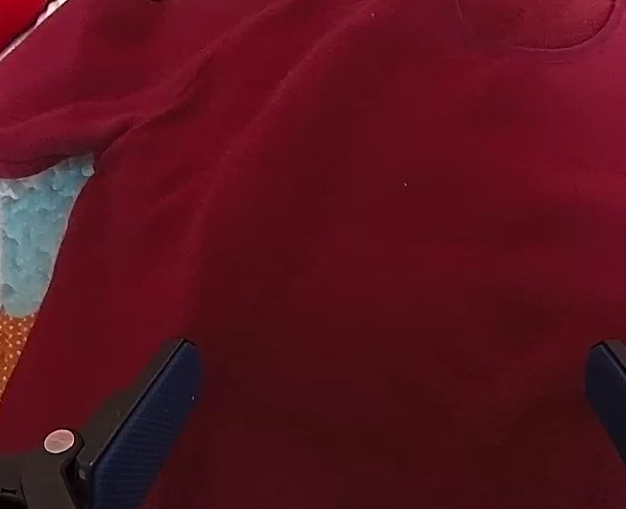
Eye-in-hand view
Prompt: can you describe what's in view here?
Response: a dark red short-sleeved top is spread out flat and fills most of the view, with its neckline near the top right. two dark gripper fingers poke in from the lower left and the right edge. at the left you can see a bit of pale blue textured stuff, some orange dotted material below it, and something bright red in the top corner.

Prompt: Given the point at (188, 324) and the point at (135, 36), return the one closer to the camera.
Response: the point at (188, 324)

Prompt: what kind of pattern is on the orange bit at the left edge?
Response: small pale dots

Prompt: Find the depth of the spot at (13, 251).
Response: 0.211 meters

Prompt: distance camera the point at (438, 332)
Response: 0.124 meters

Prompt: What distance separates the point at (328, 78) from the camera?
Response: 0.174 meters

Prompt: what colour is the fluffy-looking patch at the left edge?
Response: light blue

